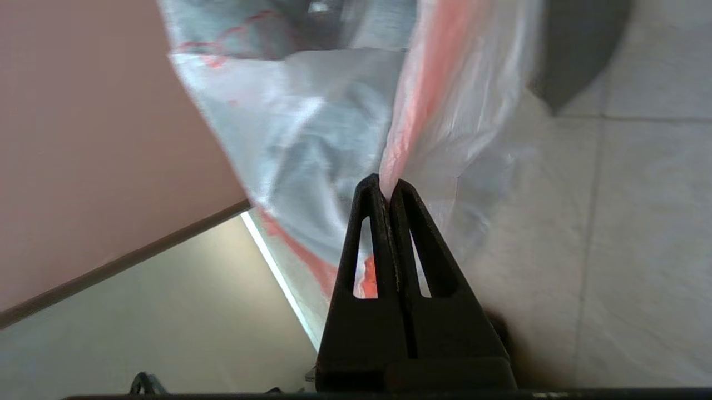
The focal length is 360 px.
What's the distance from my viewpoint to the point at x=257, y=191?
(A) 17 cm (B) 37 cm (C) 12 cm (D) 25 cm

D

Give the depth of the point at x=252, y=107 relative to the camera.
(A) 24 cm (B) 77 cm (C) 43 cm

A

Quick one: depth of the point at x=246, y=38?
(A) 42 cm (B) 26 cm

B

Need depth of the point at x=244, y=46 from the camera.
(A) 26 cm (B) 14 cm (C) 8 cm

A

